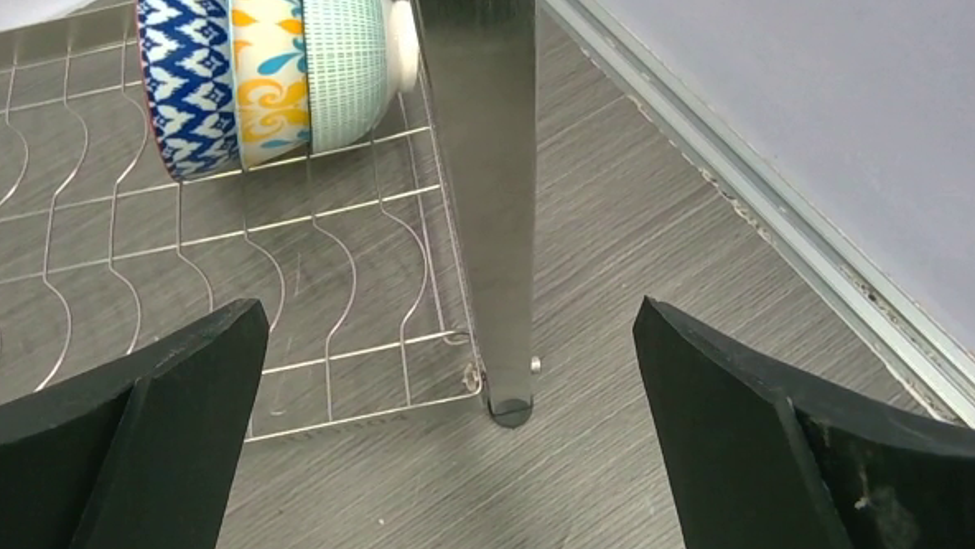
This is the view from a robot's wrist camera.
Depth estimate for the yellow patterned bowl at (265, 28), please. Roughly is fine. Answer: 296 millimetres
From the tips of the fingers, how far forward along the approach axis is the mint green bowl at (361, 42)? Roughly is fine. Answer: 187 millimetres
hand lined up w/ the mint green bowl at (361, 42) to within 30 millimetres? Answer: no
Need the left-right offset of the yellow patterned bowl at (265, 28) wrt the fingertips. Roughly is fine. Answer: 86 millimetres left
